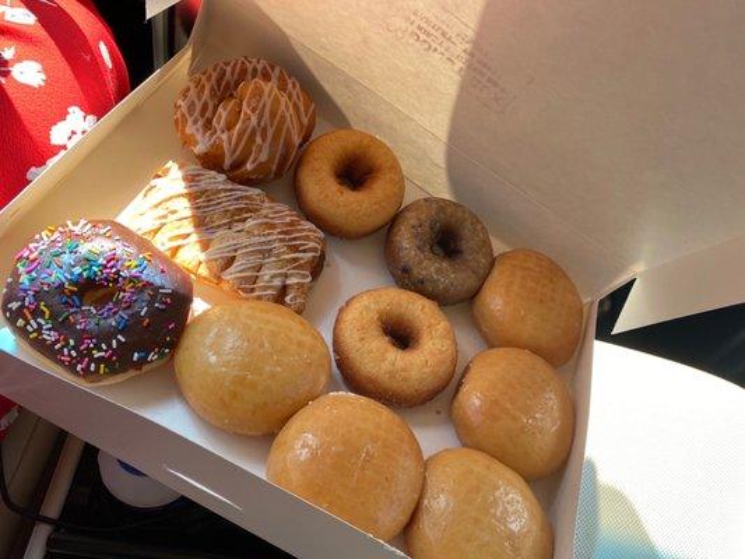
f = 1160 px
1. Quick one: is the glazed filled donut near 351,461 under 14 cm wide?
yes
